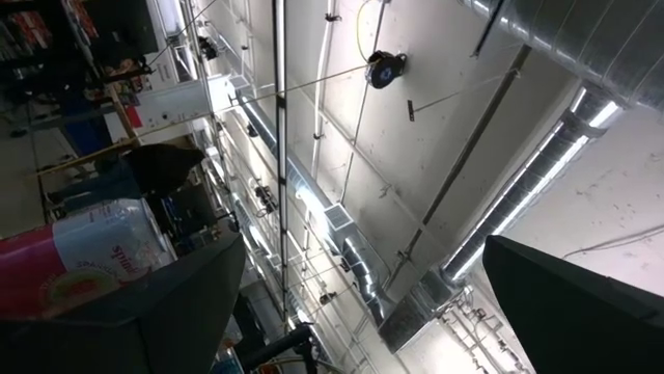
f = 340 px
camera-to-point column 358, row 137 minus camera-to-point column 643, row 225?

The depth gap between point column 643, row 225 and the farther point column 358, row 137 is 6.1 ft.

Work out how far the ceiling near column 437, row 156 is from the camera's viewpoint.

The ceiling near column 437, row 156 lies at roughly 9.3 ft from the camera.

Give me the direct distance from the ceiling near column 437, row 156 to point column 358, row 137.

Going straight from the ceiling near column 437, row 156 to point column 358, row 137 covers 3.5 ft.

